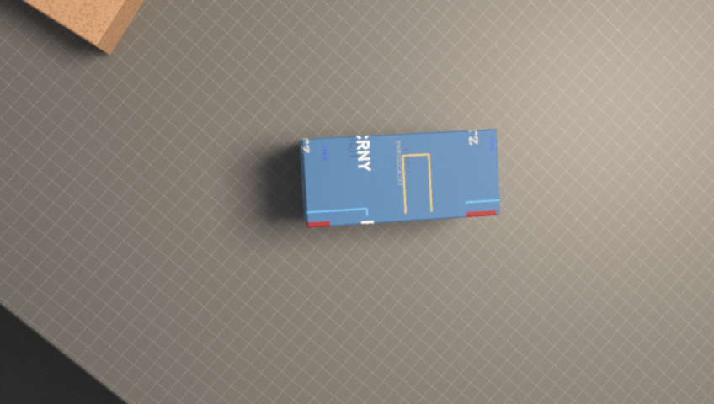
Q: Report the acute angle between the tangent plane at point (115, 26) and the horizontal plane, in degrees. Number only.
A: 90
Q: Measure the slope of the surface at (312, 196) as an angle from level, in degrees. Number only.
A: 0
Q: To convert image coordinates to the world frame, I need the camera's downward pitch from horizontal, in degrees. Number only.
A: 83
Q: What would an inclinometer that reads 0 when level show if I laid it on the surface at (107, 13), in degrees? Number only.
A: 0
